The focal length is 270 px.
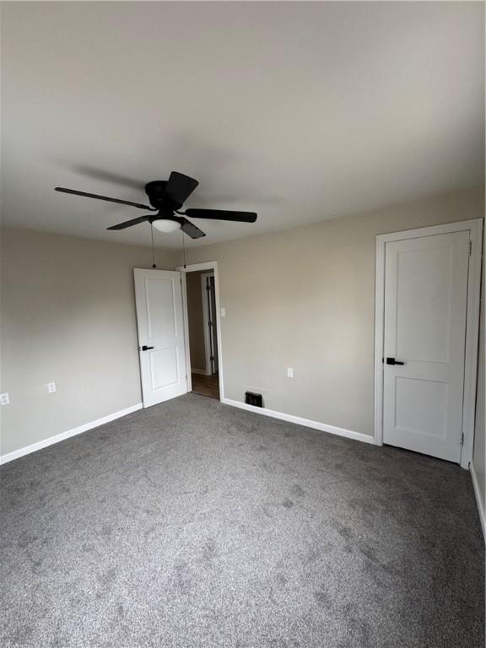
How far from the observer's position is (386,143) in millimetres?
1525

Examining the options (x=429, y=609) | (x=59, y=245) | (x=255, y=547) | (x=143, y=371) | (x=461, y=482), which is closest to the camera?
(x=429, y=609)

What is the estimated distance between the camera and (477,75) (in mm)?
1059

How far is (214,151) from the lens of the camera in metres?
1.54

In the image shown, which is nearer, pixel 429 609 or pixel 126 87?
pixel 126 87

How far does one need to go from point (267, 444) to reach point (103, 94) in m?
2.99

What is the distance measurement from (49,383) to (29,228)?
170cm

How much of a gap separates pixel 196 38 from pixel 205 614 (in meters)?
2.42

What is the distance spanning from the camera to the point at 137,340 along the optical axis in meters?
3.98

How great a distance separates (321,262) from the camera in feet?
9.89

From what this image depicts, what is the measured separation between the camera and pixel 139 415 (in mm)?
3781

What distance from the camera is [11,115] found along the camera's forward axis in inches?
47.3

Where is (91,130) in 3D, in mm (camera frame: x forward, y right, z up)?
(1324, -733, 937)

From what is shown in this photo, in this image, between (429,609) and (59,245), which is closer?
(429,609)

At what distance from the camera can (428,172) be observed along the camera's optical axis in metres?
1.89

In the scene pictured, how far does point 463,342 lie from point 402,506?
140 cm

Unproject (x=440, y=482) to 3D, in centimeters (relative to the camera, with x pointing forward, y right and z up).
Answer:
(226, 163, -131)

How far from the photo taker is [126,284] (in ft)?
12.5

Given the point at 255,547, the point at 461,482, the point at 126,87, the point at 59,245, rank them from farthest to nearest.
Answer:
the point at 59,245 > the point at 461,482 > the point at 255,547 > the point at 126,87

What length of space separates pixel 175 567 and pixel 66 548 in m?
0.75

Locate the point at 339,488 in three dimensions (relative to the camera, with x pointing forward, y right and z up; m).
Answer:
(2.23, 0.79, -1.34)

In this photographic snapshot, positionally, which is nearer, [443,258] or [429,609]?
[429,609]

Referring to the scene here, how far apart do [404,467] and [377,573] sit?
117 cm
